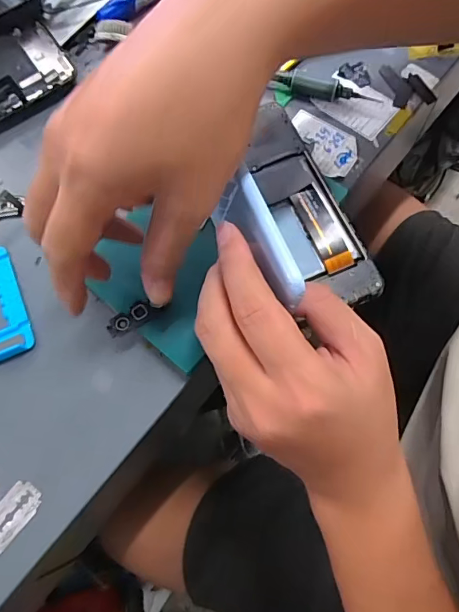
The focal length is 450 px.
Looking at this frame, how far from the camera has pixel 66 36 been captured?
0.380 metres

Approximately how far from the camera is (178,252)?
0.759ft

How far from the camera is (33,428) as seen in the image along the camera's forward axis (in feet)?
0.946

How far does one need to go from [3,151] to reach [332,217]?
10.24 inches

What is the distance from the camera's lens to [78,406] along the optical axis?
0.291 m

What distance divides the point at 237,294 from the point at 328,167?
6.67 inches

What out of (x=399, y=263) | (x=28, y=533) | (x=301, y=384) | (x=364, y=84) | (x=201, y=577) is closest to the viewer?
(x=301, y=384)

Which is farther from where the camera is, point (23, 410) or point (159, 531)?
point (159, 531)

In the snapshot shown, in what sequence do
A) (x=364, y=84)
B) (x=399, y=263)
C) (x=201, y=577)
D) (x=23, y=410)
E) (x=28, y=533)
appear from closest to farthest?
(x=28, y=533)
(x=23, y=410)
(x=364, y=84)
(x=201, y=577)
(x=399, y=263)

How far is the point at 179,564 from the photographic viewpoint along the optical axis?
484 millimetres

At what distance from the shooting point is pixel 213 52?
177 millimetres

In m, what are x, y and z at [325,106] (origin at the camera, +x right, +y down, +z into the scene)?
(0.074, -0.154, 0.354)

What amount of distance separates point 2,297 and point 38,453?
0.111 metres

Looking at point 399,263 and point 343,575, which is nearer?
point 343,575

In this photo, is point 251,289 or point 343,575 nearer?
point 251,289

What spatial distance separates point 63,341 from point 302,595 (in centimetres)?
39.3

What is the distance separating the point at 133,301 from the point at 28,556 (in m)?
0.162

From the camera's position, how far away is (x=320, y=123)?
0.350 metres

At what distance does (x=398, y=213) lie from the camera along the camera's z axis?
62.9 cm

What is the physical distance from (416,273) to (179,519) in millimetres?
413

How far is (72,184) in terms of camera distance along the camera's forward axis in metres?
0.195

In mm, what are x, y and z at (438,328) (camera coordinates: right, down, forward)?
(247, 26, 536)

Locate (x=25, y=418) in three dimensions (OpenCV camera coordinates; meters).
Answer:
(-0.132, 0.073, 0.291)
